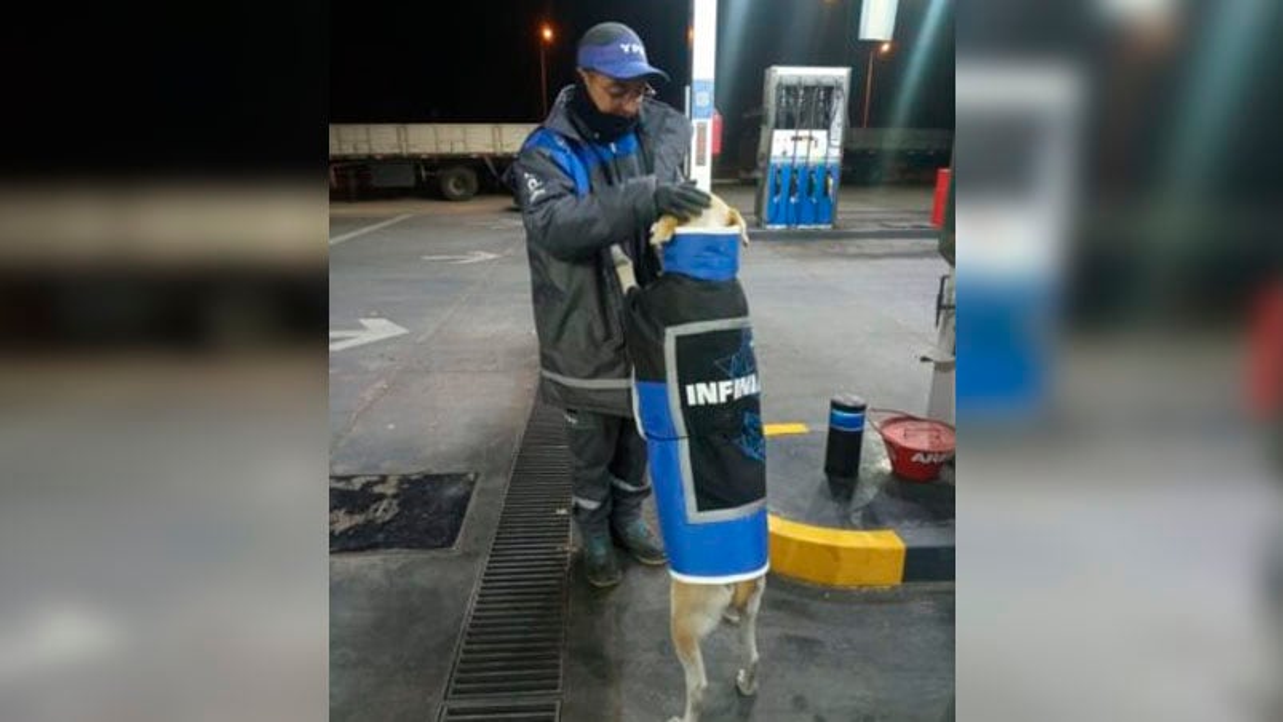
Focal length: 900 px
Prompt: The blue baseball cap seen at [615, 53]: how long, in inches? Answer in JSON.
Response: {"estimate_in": 11.1}

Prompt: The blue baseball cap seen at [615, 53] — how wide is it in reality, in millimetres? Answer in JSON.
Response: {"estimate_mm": 154}

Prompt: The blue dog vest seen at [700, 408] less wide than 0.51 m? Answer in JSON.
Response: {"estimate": true}

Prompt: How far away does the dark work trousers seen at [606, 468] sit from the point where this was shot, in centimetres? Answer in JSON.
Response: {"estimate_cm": 317.0}

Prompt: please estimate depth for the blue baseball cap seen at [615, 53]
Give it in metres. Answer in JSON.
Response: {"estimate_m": 2.649}

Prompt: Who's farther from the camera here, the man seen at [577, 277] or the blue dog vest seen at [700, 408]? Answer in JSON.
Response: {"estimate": "man"}

